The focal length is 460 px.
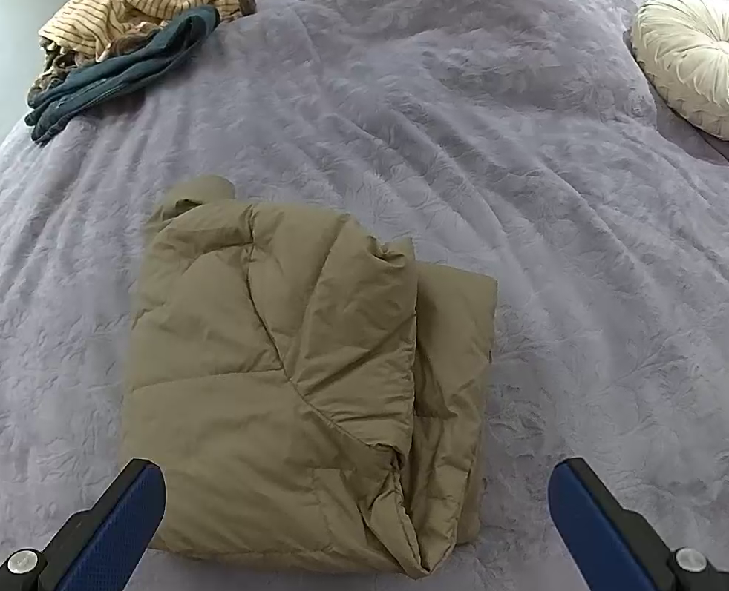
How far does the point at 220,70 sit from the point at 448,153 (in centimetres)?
47.3

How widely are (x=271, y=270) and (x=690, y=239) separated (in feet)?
1.657

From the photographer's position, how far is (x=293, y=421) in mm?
283

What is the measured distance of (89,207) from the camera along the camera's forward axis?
23.42 inches

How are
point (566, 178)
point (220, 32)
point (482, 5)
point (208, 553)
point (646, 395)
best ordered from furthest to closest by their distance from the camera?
point (220, 32)
point (482, 5)
point (566, 178)
point (646, 395)
point (208, 553)

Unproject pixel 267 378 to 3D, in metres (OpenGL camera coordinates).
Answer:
(-0.066, -0.056, -0.300)

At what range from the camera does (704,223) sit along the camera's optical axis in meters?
0.482

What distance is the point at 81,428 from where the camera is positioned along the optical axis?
0.395 m

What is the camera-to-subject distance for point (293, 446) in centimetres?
27.5

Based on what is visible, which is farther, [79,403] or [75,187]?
[75,187]

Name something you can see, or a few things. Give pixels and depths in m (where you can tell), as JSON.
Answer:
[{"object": "jacket", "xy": [294, 392], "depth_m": 0.296}, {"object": "round cream cushion", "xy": [721, 66]}]

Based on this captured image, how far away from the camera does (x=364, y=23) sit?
2.502 ft

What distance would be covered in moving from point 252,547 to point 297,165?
48.0 centimetres

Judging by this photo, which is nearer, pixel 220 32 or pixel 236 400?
pixel 236 400

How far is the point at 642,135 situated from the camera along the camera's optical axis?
597 mm

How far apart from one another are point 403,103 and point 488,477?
502 mm

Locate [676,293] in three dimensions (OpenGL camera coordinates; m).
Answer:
(0.352, 0.010, -0.427)

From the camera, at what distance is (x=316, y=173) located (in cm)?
58.3
